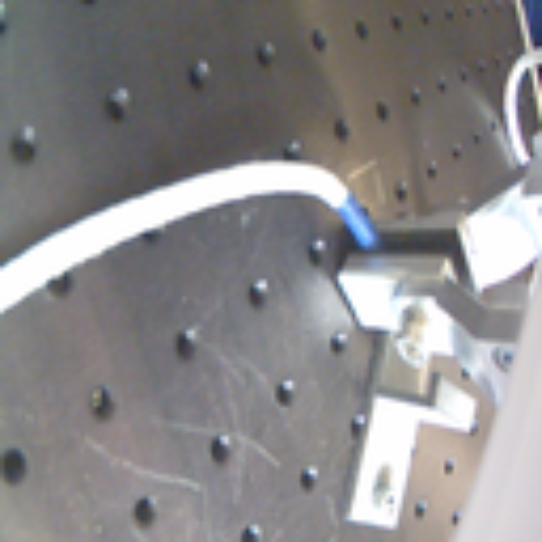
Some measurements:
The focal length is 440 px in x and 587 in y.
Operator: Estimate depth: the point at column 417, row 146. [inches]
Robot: 7.2 inches
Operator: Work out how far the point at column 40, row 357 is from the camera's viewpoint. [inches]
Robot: 3.8 inches
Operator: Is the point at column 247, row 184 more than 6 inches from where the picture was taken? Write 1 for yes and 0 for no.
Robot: 0
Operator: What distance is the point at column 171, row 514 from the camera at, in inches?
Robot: 4.5 inches
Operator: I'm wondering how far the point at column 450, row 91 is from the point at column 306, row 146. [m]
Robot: 0.104 meters
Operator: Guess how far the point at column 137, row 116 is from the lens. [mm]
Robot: 111 millimeters
